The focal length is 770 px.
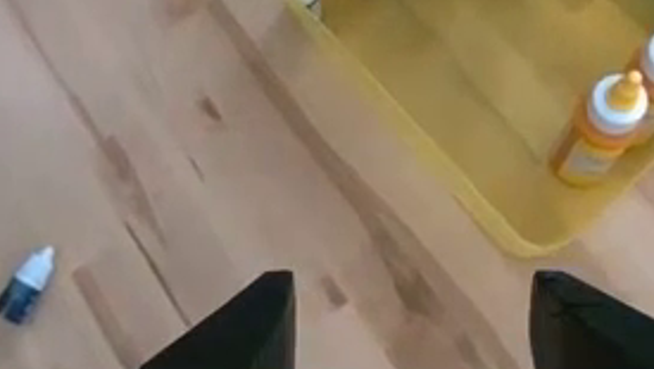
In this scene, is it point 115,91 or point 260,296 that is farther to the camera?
point 115,91

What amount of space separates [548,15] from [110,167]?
0.984 ft

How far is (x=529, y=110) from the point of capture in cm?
48.3

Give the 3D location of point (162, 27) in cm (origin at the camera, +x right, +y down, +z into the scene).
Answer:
(-11.0, -10.6, 52.7)

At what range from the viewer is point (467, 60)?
49.8 centimetres

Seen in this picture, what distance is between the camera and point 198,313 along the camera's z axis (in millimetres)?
464

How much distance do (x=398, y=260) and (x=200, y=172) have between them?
0.14 metres

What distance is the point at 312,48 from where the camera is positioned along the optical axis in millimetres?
512

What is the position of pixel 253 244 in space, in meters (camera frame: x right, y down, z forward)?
(-0.044, 0.036, 0.474)

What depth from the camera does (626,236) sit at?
1.486ft

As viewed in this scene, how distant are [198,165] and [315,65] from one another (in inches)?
3.91

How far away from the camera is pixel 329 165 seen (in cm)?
48.5

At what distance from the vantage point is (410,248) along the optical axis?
18.25 inches

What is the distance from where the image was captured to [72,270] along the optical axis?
1.575 feet

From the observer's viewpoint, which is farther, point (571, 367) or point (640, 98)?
point (640, 98)

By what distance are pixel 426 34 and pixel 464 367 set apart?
21.4cm

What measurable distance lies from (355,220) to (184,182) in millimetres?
111

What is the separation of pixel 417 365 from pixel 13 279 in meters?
0.24

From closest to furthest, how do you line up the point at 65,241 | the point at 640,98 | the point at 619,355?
the point at 619,355 → the point at 640,98 → the point at 65,241

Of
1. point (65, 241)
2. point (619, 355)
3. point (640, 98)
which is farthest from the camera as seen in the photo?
point (65, 241)

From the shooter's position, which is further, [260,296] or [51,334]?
[51,334]

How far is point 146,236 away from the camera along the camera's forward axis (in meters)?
0.48

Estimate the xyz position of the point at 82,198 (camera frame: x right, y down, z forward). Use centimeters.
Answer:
(-15.4, 0.9, 49.4)
